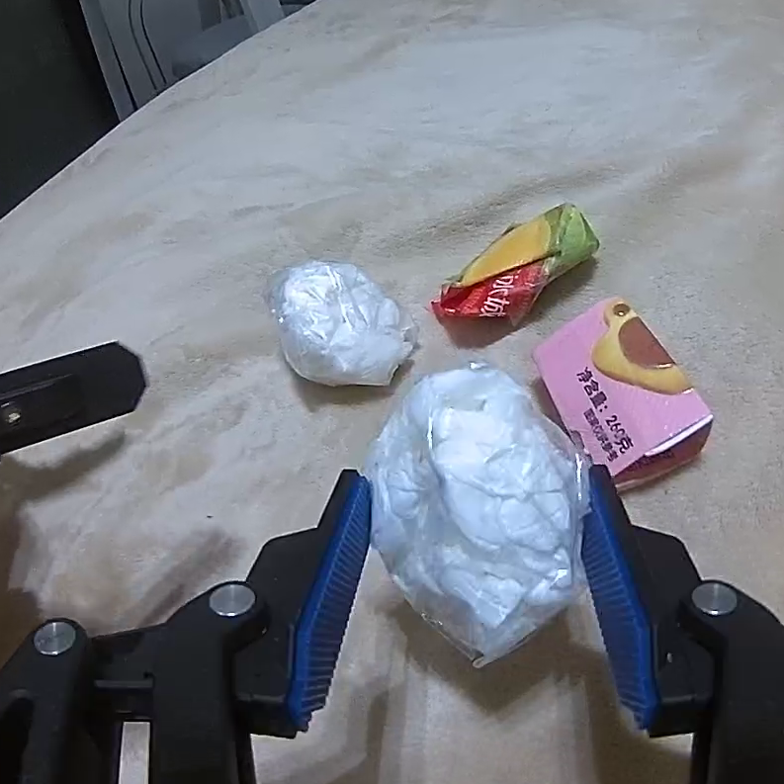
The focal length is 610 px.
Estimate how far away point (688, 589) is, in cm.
8.0
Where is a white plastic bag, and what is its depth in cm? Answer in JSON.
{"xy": [478, 486], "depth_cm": 10.8}
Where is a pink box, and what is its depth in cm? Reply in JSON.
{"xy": [615, 384], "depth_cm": 19.3}
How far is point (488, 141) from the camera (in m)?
0.366
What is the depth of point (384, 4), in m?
0.775
